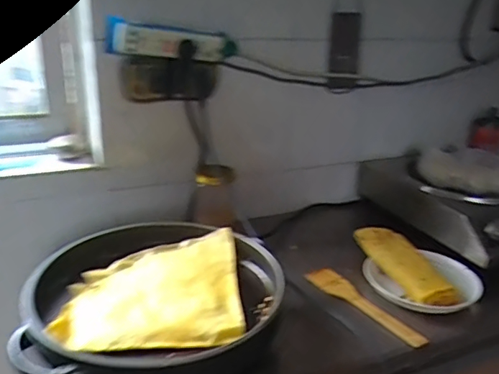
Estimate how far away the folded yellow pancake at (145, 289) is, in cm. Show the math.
Opposite edges: (45, 328), (242, 302)
True span: about 30.1 cm
Span in pixels = sqrt((242 - 45)^2 + (328 - 302)^2) = 199 px
Focal length: about 490 px
Distance = focal length * true span / span in pixels = 490 * 30.1 / 199 = 74.1 cm
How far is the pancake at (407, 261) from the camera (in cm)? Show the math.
Opposite edges: (366, 227), (445, 305)
True span: about 21.0 cm
Span in pixels = sqrt((445 - 366)^2 + (305 - 227)^2) = 111 px
Distance = focal length * true span / span in pixels = 490 * 21.0 / 111 = 92.7 cm
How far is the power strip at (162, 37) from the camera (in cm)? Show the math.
Opposite edges: (105, 33), (236, 53)
True span: about 24.9 cm
Span in pixels = sqrt((236 - 105)^2 + (53 - 33)^2) = 133 px
Distance = focal length * true span / span in pixels = 490 * 24.9 / 133 = 91.7 cm
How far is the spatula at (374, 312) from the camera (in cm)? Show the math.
Opposite edges: (313, 271), (423, 346)
True span: about 23.2 cm
Span in pixels = sqrt((423 - 313)^2 + (346 - 271)^2) = 133 px
Distance = focal length * true span / span in pixels = 490 * 23.2 / 133 = 85.5 cm
